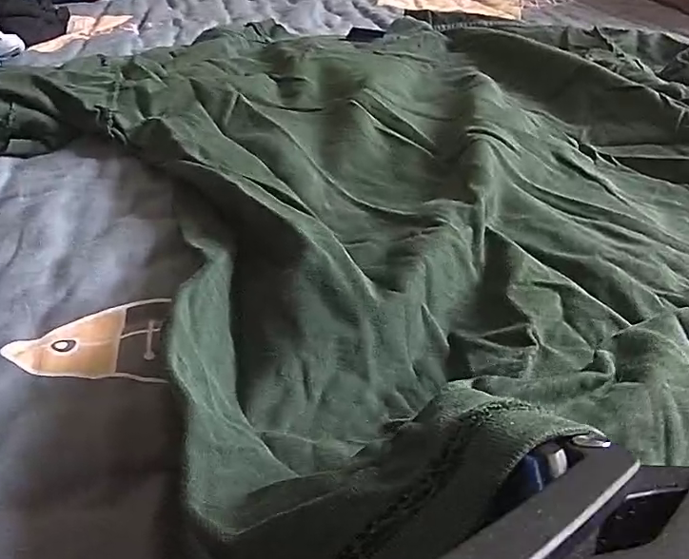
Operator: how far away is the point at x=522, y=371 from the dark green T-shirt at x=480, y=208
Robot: 10.2 cm.
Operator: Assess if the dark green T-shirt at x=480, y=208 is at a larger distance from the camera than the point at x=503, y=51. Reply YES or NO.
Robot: NO.
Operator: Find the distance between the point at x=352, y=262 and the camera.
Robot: 26.9 cm.
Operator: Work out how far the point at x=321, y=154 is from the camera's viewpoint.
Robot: 40.6 cm.
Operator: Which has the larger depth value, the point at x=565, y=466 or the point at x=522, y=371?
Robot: The point at x=522, y=371.
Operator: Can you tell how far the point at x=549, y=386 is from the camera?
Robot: 22.5 cm.
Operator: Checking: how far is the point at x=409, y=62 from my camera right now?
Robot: 55.3 cm.
